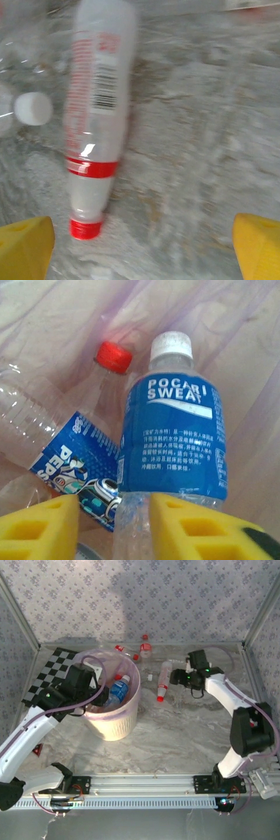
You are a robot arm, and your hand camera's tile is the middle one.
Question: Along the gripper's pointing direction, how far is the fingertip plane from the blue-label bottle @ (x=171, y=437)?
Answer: 3.6 centimeters.

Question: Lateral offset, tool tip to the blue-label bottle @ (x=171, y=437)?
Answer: 3.1 centimeters right.

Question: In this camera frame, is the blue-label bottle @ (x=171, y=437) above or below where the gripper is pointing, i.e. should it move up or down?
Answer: Up.

